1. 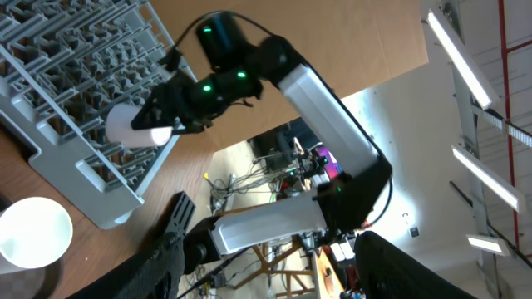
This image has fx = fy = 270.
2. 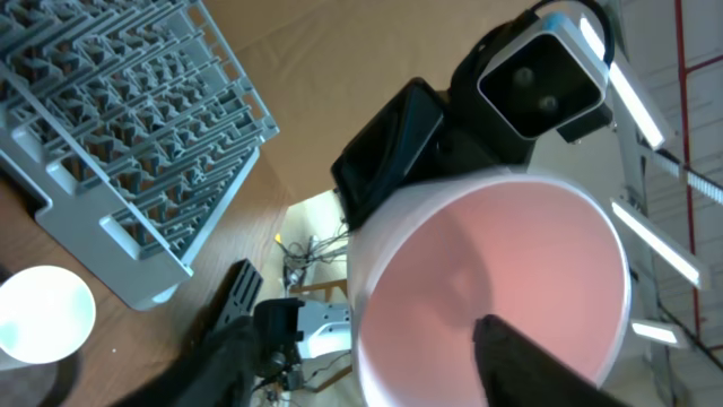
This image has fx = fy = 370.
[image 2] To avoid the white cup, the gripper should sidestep right.
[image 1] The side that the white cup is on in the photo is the left.
